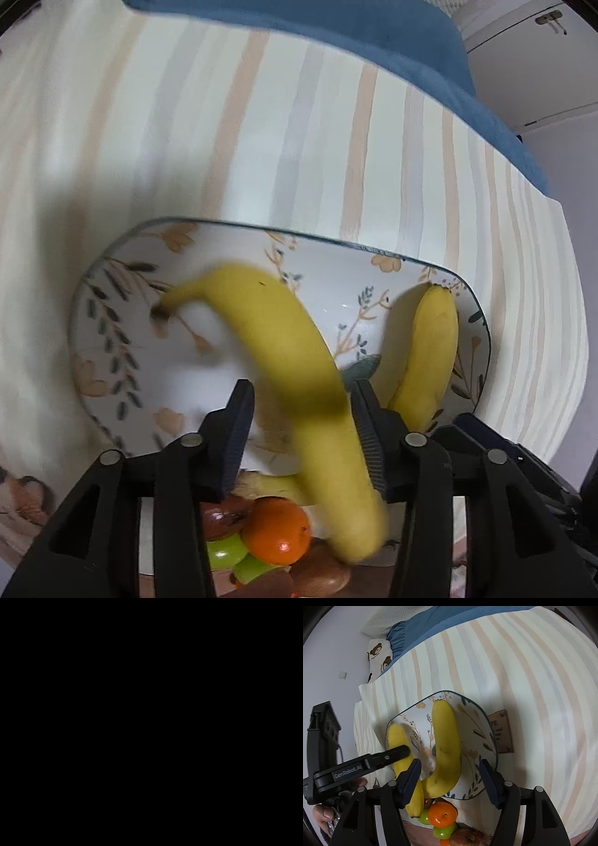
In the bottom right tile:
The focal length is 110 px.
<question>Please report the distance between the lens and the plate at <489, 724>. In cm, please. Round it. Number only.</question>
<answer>12</answer>
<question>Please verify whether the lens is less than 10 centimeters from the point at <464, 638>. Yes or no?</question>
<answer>no</answer>
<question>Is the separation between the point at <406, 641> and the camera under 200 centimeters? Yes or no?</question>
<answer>yes</answer>
